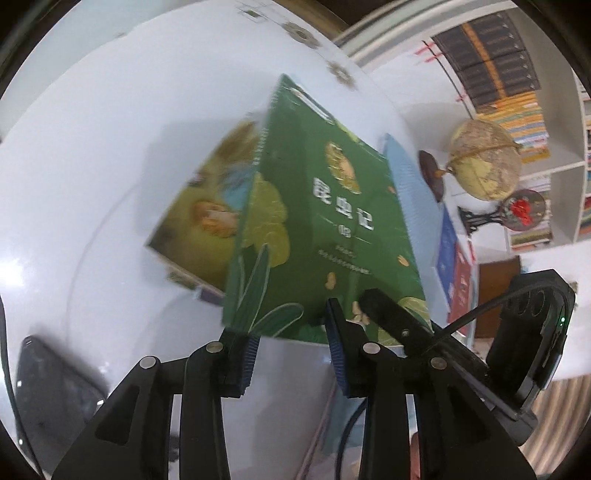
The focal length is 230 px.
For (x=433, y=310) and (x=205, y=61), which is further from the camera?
(x=433, y=310)

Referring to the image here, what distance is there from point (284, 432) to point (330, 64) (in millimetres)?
523

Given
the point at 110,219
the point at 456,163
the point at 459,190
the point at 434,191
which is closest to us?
the point at 110,219

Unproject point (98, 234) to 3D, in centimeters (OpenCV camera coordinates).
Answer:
(-12.8, -0.8, 10.8)

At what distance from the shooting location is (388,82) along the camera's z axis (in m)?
0.375

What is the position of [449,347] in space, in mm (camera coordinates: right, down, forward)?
(123, 79, 135)

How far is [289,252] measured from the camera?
0.119 meters

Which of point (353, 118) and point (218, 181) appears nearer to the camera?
point (218, 181)

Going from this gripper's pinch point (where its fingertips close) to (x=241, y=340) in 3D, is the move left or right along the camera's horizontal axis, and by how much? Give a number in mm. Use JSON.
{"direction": "left", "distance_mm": 21}

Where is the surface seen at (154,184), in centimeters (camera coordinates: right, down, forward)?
(-9.9, -4.4, 13.5)

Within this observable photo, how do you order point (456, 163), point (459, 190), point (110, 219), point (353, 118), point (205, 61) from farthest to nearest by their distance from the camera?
point (459, 190) → point (456, 163) → point (353, 118) → point (205, 61) → point (110, 219)

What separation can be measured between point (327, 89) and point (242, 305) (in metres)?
0.326

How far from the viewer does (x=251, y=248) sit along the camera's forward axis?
102 millimetres

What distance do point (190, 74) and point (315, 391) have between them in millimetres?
330

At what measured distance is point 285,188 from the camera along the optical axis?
12.8 cm

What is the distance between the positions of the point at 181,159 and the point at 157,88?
0.274ft

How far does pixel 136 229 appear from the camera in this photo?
12.5 centimetres

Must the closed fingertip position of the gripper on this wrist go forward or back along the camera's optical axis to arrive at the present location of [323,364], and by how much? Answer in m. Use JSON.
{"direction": "forward", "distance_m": 0.064}

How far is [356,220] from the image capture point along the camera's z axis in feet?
0.535

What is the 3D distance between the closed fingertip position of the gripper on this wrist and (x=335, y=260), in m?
0.038

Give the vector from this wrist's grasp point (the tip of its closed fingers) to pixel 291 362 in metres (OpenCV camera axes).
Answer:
(-0.002, 0.064, 0.045)

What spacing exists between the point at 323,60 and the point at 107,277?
42.9 cm

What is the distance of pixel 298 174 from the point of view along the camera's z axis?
0.138 meters

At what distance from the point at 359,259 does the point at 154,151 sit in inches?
6.74

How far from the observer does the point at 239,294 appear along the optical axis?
9.1cm

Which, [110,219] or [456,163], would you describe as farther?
[456,163]

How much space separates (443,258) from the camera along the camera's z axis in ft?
1.300
